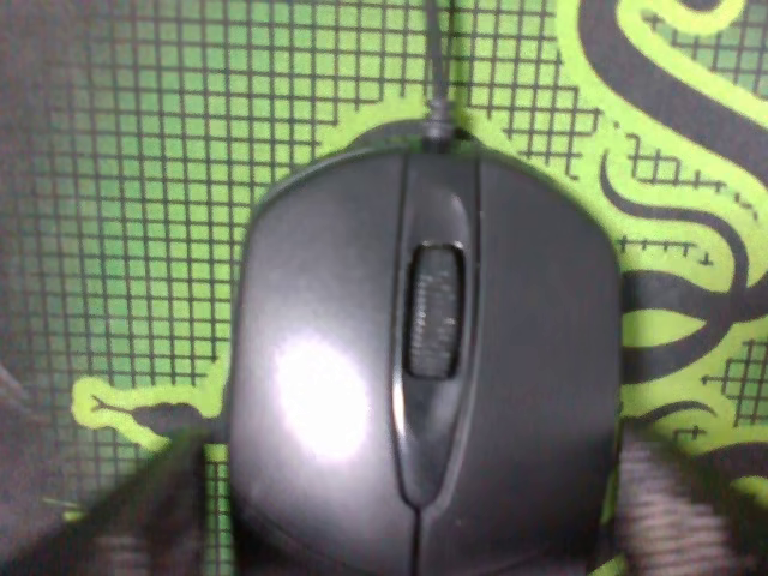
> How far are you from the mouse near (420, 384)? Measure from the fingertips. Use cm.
Distance is 2.5 cm.
